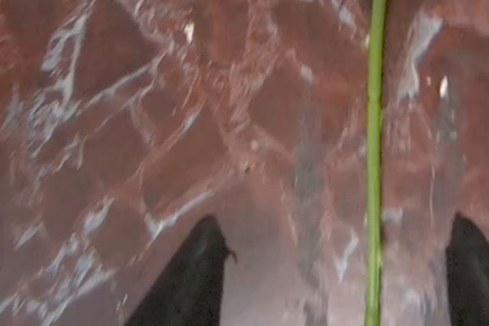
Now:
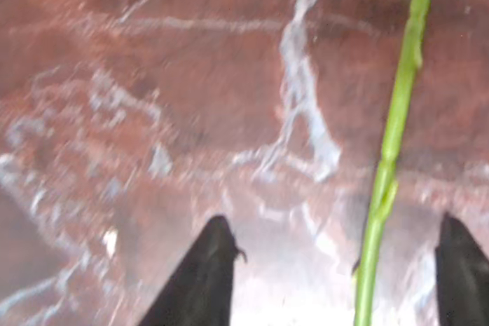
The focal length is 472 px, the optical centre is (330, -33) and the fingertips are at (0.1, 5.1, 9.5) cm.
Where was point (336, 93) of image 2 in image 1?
out of view
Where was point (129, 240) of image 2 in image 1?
[202, 29]
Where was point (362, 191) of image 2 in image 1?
out of view
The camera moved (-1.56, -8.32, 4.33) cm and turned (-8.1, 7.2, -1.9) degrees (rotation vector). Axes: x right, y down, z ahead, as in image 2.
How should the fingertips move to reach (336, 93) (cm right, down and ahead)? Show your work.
Same point in image 1: out of view, so can't triangulate
Depth ≈ 13.5 cm
Right of the camera ≈ 0.2 cm
Down from the camera ≈ 3.4 cm
Offset = (right, down, depth) - fingertips = (0.2, 3.4, 13.5) - (0.1, 5.1, 9.5) = (0.1, -1.7, 4.0) cm
Between the fingers? no
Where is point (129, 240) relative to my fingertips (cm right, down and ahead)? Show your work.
Same point in image 1: (202, 29)
Lens distortion: small
Without the rotation = (202, 29) rotated by (8.1, -7.2, 1.9) degrees = (136, -42)
Disparity in y = -42 - 240 = -282 px
Pixels from centre = -42 - (-33) = -9 px
Depth = (focal length * move down - pixels from centre * move ahead) / disparity = (472 * (-8.32) - (-9) * 4.33) / (-282) = (-3927.04 - (-38.97)) / (-282) = -3888.07 / (-282) = 13.8 cm
Right of the camera ≈ -5.9 cm
Down from the camera ≈ 7.4 cm
Offset = (right, down, depth) - fingertips = (-5.9, 7.4, 13.8) - (0.1, 5.1, 9.5) = (-6.0, 2.3, 4.3) cm
Between the fingers? no
